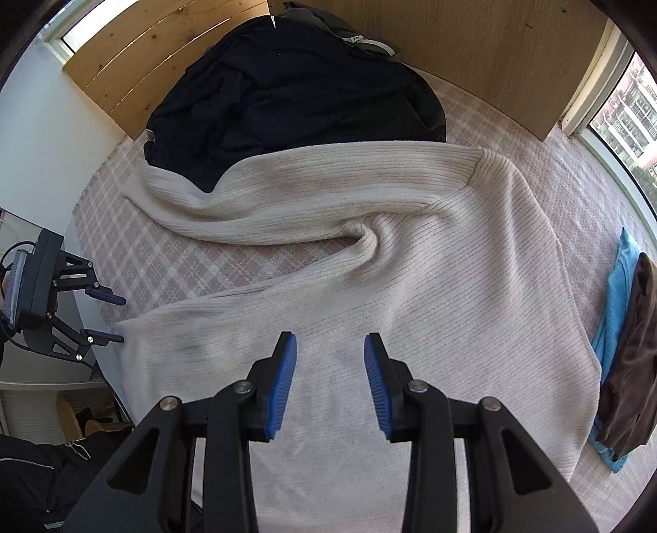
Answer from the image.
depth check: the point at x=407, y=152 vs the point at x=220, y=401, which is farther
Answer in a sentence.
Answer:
The point at x=407, y=152 sits farther back.
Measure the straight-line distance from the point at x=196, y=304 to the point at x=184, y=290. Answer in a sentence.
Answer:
That's roughly 22 mm.
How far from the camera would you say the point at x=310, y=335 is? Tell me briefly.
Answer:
Close to 198 mm.
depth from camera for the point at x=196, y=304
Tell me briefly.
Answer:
216 mm or so.
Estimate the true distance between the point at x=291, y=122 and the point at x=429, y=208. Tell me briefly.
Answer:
Estimated: 156 mm.
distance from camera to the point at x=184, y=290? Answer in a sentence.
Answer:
I'd estimate 221 mm.
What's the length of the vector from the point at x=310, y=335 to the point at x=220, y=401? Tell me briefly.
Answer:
Straight line: 132 mm.
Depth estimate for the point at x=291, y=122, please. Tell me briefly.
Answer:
About 216 mm from the camera.
